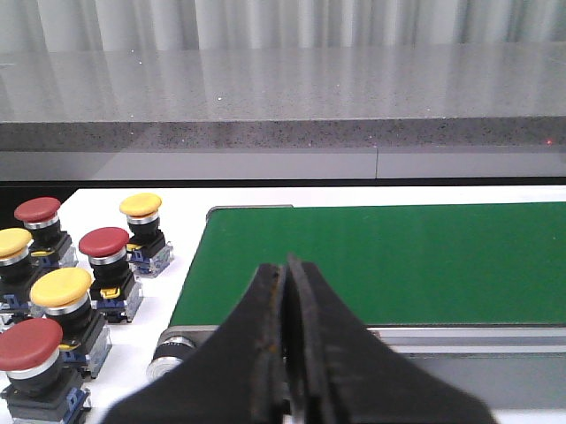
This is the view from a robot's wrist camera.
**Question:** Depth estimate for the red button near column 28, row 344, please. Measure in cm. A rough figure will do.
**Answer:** around 25 centimetres

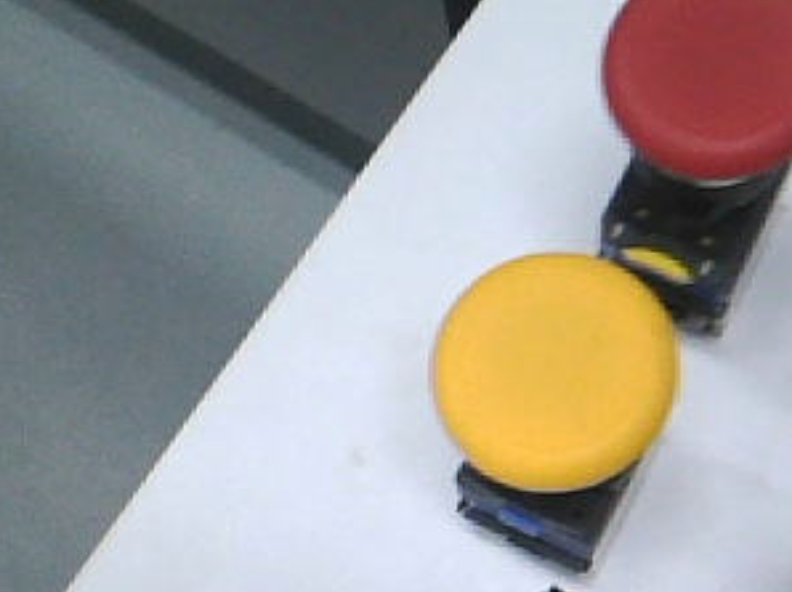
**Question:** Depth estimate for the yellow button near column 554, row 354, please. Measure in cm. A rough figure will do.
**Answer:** around 20 centimetres

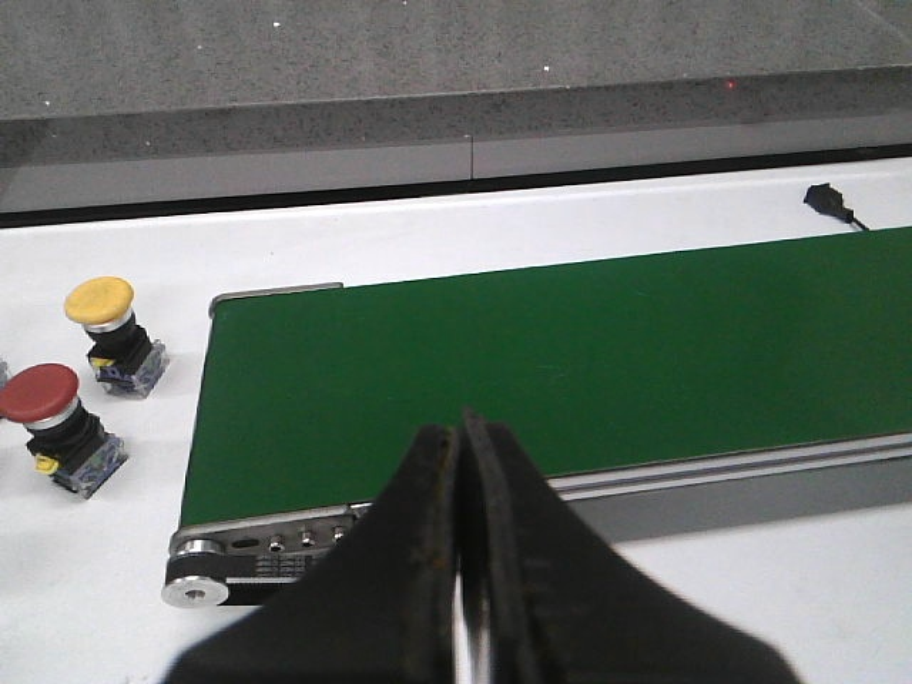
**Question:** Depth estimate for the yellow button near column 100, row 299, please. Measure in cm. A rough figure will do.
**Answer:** around 41 centimetres

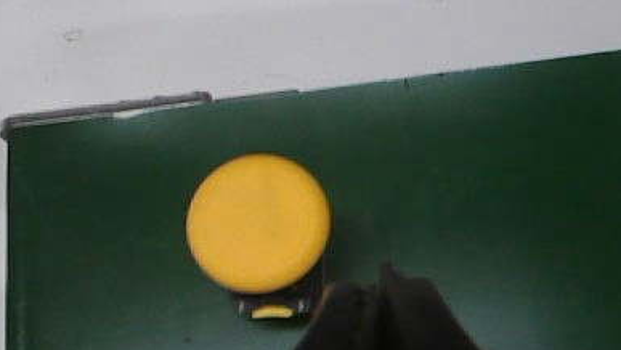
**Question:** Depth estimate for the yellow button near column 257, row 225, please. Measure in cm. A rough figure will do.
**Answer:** around 23 centimetres

